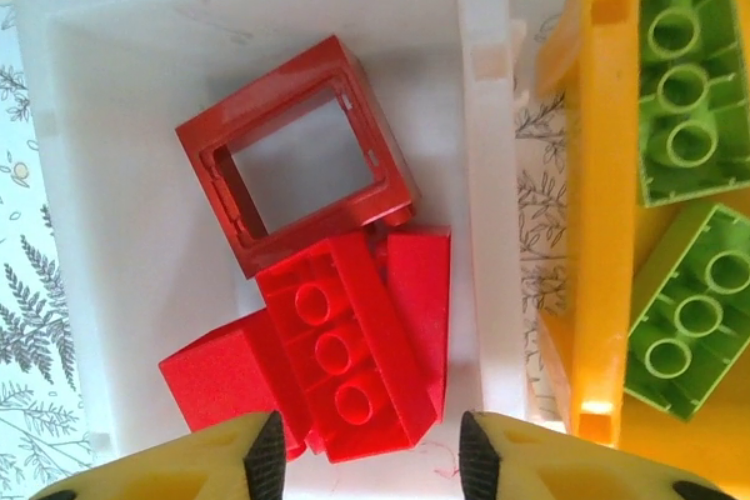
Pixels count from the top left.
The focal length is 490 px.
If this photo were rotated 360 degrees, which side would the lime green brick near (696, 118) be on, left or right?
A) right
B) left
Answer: A) right
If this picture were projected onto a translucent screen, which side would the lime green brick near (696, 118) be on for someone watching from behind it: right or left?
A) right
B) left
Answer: B) left
